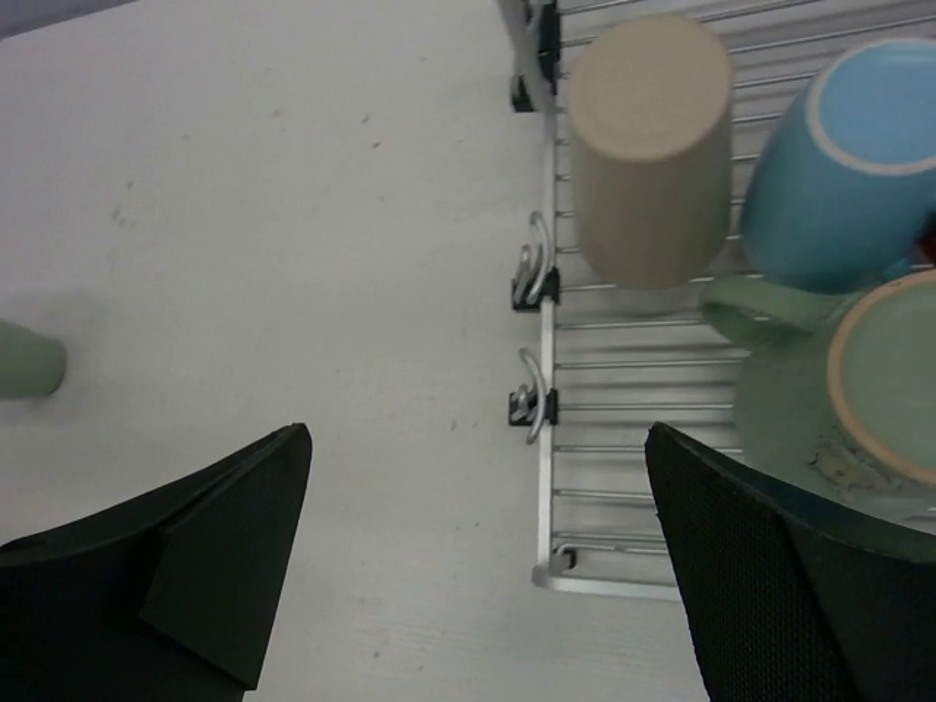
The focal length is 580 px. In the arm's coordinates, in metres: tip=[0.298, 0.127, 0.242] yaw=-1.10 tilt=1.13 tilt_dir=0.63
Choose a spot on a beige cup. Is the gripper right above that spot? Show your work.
Beige cup: pixel (651, 84)
Going straight down, the gripper lands at: (596, 466)
Offset right in the image ~ 0.050 m
Offset up in the image ~ 0.129 m
Image right, in the arm's axes = (cos(yaw), sin(yaw)) = (cos(-1.10), sin(-1.10)) = (0.454, -0.891)
Image up, in the arm's axes = (-sin(yaw), cos(yaw)) = (0.891, 0.454)
Move = offset right * image right + offset up * image up = 0.050 * (0.454, -0.891) + 0.129 * (0.891, 0.454) = (0.138, 0.014) m
Target = tip + move = (0.298, 0.127) + (0.138, 0.014) = (0.436, 0.141) m
Distance to move = sqrt(0.138**2 + 0.014**2) = 0.139 m
Lined up (within 0.02 m)? 0.139 >= 0.02, so no
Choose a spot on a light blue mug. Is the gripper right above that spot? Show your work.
Light blue mug: pixel (840, 204)
Going straight down, the gripper lands at: (596, 466)
Offset right in the image ~ 0.118 m
Offset up in the image ~ 0.094 m
Image right, in the arm's axes = (cos(yaw), sin(yaw)) = (cos(-1.10), sin(-1.10)) = (0.454, -0.891)
Image up, in the arm's axes = (-sin(yaw), cos(yaw)) = (0.891, 0.454)
Move = offset right * image right + offset up * image up = 0.118 * (0.454, -0.891) + 0.094 * (0.891, 0.454) = (0.137, -0.062) m
Target = tip + move = (0.298, 0.127) + (0.137, -0.062) = (0.435, 0.065) m
Distance to move = sqrt(0.137**2 + (-0.062)**2) = 0.150 m
Lined up (within 0.02 m)? 0.150 >= 0.02, so no
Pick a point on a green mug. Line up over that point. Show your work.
Green mug: pixel (837, 383)
Going straight down, the gripper lands at: (596, 466)
Offset right in the image ~ 0.103 m
Offset up in the image ~ 0.018 m
Image right, in the arm's axes = (cos(yaw), sin(yaw)) = (cos(-1.10), sin(-1.10)) = (0.454, -0.891)
Image up, in the arm's axes = (-sin(yaw), cos(yaw)) = (0.891, 0.454)
Move = offset right * image right + offset up * image up = 0.103 * (0.454, -0.891) + 0.018 * (0.891, 0.454) = (0.063, -0.084) m
Target = tip + move = (0.298, 0.127) + (0.063, -0.084) = (0.361, 0.043) m
Distance to move = sqrt(0.063**2 + (-0.084)**2) = 0.105 m
Lined up already (within 0.02 m)? 0.105 >= 0.02, so no
